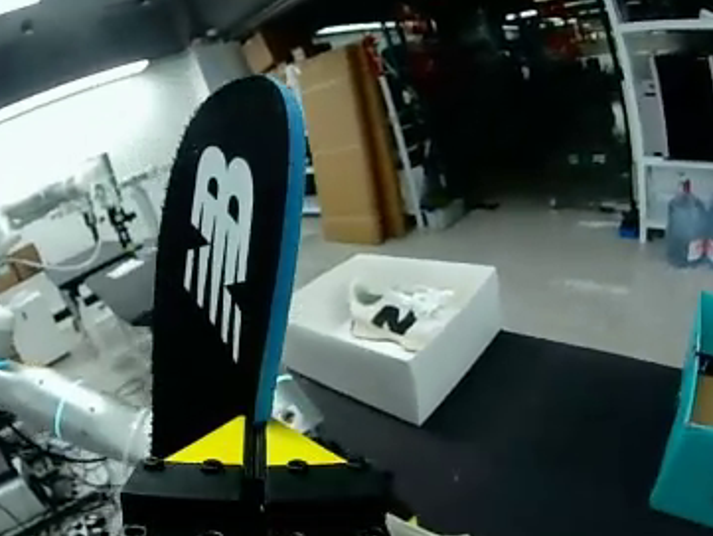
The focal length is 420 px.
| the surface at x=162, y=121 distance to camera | 4.42 m |
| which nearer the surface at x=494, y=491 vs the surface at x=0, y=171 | the surface at x=494, y=491 |
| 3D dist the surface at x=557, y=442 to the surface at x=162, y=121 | 5.08 m |
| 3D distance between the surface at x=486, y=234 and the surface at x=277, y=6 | 3.41 m |
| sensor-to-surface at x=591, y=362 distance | 0.67 m |
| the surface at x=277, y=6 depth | 4.13 m |
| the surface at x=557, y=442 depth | 0.54 m |
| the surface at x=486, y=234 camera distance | 3.35 m |
